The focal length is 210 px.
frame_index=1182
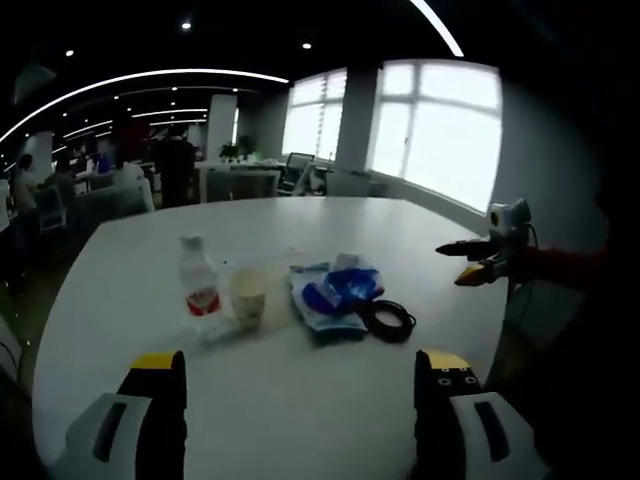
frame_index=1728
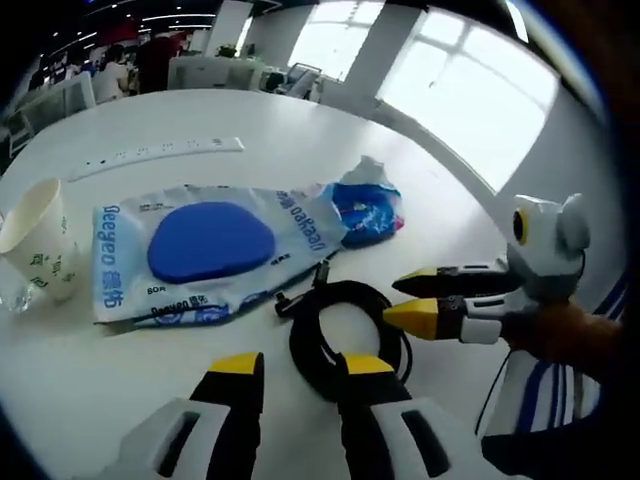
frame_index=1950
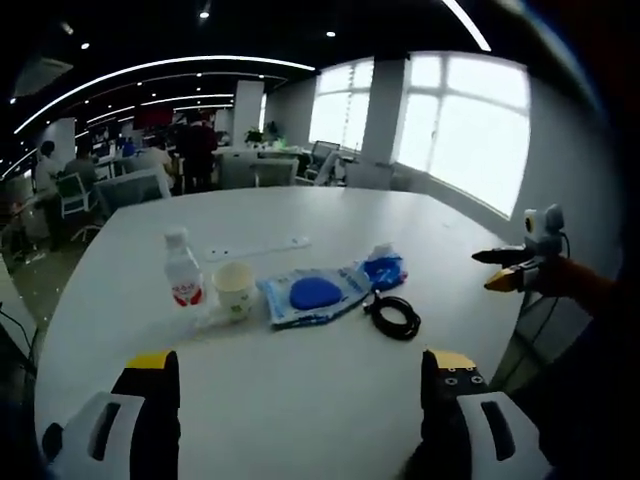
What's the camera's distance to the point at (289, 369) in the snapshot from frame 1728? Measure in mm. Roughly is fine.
136 mm.

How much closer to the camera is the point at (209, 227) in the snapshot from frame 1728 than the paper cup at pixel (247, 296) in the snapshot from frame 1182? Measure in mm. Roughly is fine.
128 mm.

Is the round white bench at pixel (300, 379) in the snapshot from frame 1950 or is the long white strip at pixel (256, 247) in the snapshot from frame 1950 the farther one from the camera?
The long white strip.

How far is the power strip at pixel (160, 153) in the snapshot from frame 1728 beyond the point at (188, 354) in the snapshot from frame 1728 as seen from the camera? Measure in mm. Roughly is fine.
115 mm.

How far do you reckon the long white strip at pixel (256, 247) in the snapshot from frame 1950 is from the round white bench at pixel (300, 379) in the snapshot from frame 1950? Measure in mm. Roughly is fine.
353 mm.

